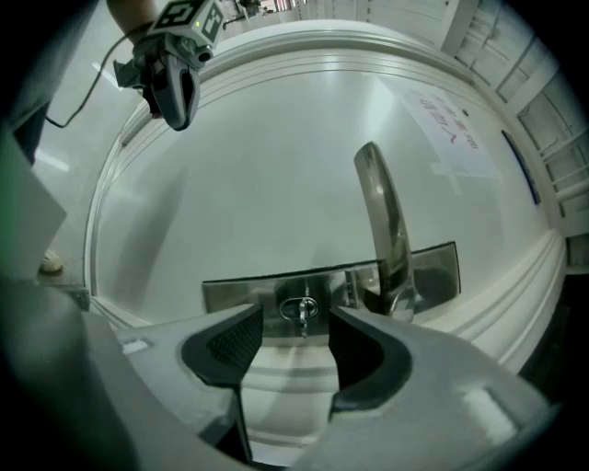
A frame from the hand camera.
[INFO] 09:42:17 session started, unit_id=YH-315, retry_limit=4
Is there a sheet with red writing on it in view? Yes, a pale sheet with red writing is stuck to the large white surface.
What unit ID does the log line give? The log line gives the unit ID as YH-315.
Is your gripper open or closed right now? It's open.
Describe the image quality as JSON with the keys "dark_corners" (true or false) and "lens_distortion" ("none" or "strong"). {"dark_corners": true, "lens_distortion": "strong"}
Next, the distance between the surface at column 293, row 223 and the surface at column 296, row 250. Use cm. 3.2 centimetres
